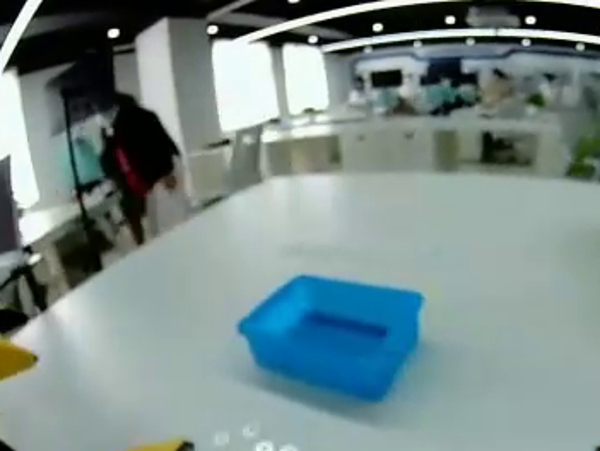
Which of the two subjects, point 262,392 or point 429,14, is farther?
point 429,14

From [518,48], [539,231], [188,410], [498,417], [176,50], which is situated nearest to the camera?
[498,417]

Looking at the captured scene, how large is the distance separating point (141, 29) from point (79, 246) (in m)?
2.642

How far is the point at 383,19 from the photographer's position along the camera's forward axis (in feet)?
15.626

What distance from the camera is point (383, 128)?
259.0cm

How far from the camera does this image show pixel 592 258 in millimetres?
433

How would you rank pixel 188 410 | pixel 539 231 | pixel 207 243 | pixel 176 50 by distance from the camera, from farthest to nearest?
1. pixel 176 50
2. pixel 207 243
3. pixel 539 231
4. pixel 188 410

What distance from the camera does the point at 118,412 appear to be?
1.125 feet

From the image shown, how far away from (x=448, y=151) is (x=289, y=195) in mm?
2240

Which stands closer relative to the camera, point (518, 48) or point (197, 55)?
point (197, 55)

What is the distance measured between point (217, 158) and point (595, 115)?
3.360 metres

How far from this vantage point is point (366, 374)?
0.949 feet

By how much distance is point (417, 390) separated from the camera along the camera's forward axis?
0.298m

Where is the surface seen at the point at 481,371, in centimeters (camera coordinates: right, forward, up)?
(17.0, 29.7, -14.1)

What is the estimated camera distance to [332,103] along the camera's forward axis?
5330 millimetres

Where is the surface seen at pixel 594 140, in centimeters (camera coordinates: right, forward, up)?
(45.6, 43.3, 15.7)

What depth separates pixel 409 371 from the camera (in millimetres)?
324

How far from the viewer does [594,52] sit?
11.427ft

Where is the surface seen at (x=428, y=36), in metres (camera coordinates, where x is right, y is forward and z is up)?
(1.679, 4.578, 2.833)

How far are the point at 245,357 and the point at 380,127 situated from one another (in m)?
2.463

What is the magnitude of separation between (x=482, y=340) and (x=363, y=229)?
1.272 feet

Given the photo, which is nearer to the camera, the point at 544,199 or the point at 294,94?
the point at 544,199

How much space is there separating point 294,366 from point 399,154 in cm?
244.6
